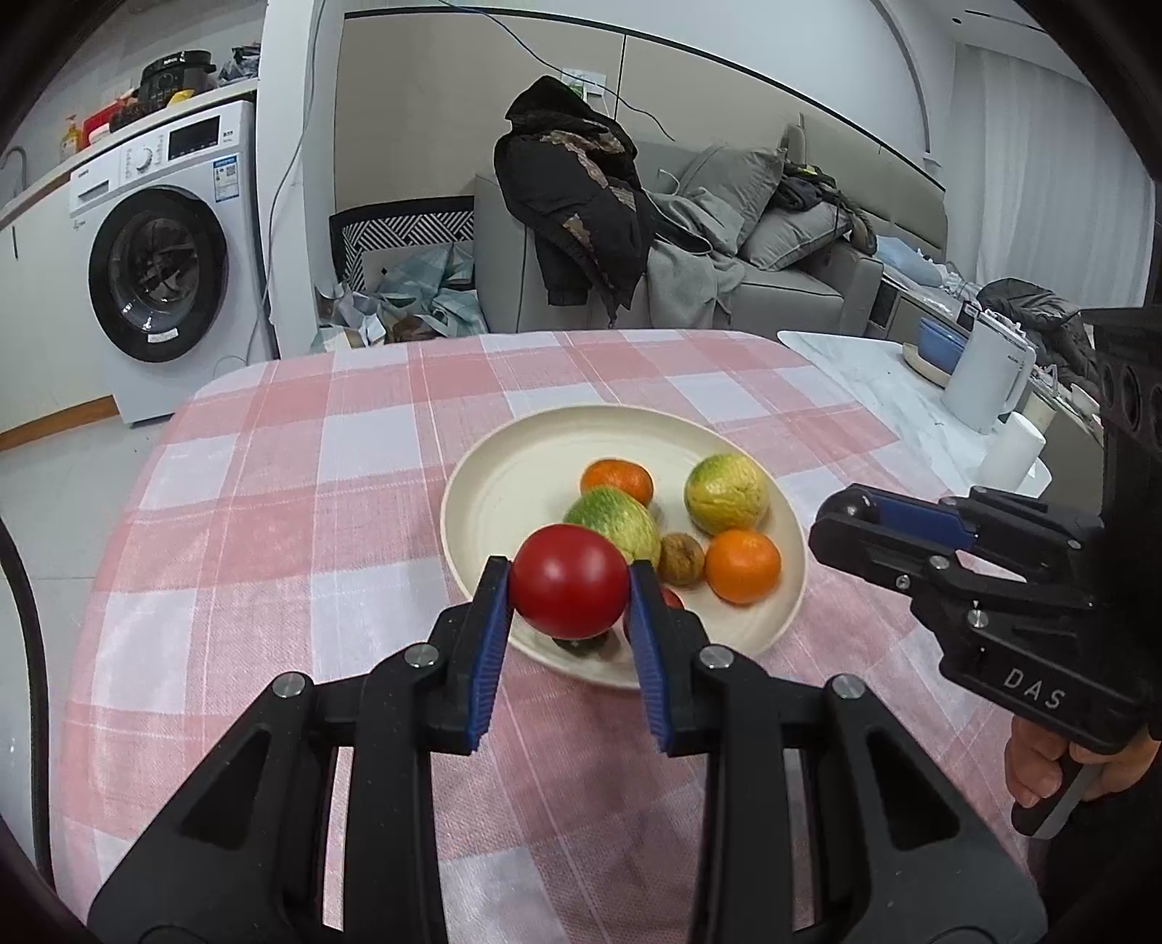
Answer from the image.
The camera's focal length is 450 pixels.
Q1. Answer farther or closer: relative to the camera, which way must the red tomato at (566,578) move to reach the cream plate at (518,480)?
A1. farther

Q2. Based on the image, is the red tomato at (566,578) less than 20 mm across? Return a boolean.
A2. false

